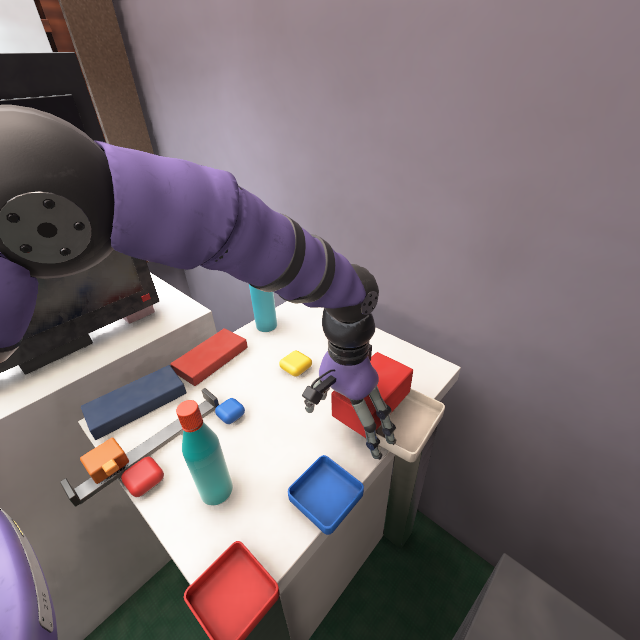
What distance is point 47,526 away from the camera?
0.84 meters

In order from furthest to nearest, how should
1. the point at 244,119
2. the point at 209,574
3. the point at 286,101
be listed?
the point at 244,119 → the point at 286,101 → the point at 209,574

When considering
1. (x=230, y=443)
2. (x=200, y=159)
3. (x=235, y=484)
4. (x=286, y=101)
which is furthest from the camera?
(x=200, y=159)

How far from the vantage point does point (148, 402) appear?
2.358 ft

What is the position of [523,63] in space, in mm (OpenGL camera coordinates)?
(311, 392, -557)

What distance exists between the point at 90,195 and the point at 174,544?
51.8cm

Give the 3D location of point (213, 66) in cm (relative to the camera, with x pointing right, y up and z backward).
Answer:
(-29.6, 70.4, -101.3)

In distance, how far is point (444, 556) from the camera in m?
1.20

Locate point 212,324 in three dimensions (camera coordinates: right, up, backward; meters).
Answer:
(-0.287, -0.012, -0.974)

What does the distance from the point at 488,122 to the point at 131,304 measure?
0.83 metres

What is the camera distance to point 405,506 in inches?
42.40

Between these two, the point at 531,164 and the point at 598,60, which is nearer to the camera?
the point at 598,60

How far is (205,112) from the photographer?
112.7 cm

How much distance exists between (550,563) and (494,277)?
84.0cm

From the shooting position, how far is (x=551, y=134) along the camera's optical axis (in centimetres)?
57.3

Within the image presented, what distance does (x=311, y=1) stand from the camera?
0.74 m

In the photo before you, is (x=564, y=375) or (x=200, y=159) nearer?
(x=564, y=375)

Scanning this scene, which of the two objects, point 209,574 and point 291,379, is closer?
point 209,574

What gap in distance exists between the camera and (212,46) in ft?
3.22

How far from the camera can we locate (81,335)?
0.81m

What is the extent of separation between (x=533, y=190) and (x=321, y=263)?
0.47 metres

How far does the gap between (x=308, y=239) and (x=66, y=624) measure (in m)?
1.29

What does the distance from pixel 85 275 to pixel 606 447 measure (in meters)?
1.13
